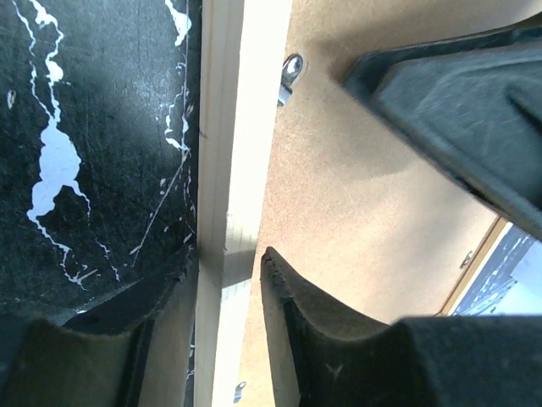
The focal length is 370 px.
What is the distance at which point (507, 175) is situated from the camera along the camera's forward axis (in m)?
0.12

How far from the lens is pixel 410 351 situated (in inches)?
1.37

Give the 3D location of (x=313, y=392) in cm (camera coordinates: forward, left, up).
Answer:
(6.1, -0.7, -3.1)

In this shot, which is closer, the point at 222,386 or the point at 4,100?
the point at 4,100

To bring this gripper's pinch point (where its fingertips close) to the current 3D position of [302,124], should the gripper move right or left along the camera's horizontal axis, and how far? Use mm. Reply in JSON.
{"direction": "right", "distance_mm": 29}

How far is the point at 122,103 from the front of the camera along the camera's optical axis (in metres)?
0.10

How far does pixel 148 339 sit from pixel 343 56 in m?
0.11

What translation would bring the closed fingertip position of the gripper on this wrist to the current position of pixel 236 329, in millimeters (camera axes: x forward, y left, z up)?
(11, -3, -36)

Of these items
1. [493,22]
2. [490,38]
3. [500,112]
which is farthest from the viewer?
[493,22]

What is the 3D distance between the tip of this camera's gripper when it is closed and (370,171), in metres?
0.08

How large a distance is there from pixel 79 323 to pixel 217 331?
93mm

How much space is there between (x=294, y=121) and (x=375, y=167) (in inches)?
2.56

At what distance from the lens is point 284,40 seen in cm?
9.6

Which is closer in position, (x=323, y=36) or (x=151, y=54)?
(x=151, y=54)

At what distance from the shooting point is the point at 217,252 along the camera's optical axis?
132mm

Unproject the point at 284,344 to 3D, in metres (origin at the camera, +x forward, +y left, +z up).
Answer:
(0.084, -0.003, -0.032)

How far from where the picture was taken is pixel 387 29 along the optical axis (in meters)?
0.13

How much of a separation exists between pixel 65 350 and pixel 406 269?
0.28 m

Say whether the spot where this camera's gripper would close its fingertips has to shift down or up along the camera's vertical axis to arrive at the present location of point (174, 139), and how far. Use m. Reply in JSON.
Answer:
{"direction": "up", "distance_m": 0.040}

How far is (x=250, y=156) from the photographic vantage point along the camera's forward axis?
0.11 metres

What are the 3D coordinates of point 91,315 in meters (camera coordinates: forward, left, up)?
(0.072, 0.037, -0.023)

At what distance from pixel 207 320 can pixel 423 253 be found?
7.66 inches

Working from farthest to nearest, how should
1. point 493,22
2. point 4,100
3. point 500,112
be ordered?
point 493,22
point 500,112
point 4,100

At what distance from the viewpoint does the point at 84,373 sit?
45 millimetres

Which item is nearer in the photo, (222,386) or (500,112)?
(500,112)

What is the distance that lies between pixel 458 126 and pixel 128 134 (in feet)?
0.31

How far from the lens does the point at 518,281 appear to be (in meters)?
0.75
